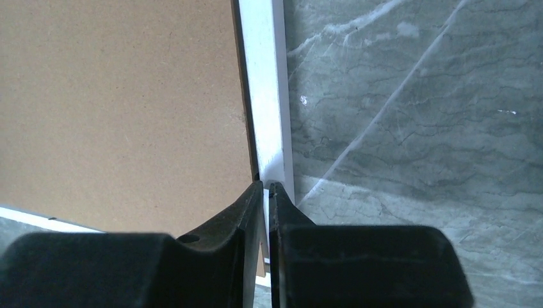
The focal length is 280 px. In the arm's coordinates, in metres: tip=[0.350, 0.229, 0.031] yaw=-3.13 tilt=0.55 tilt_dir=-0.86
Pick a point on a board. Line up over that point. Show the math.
Board: at (122, 103)
Going straight down, the gripper lands at: (274, 177)
Gap right in the image ~ -0.097 m
Gap up in the image ~ 0.035 m
Image right, in the arm's axes = (cos(yaw), sin(yaw)) = (cos(-3.13), sin(-3.13)) = (-1.000, -0.012)
Image up, in the arm's axes = (-sin(yaw), cos(yaw)) = (0.012, -1.000)
Move = gap right * image right + gap up * image up = -0.097 * (-1.000, -0.012) + 0.035 * (0.012, -1.000) = (0.097, -0.034) m
New position = tip + move = (0.350, 0.229) + (0.097, -0.034) = (0.447, 0.195) m
Distance to move = sqrt(0.097**2 + (-0.034)**2) = 0.103 m
Lined up before the move (within 0.02 m)? 0.103 >= 0.02, so no
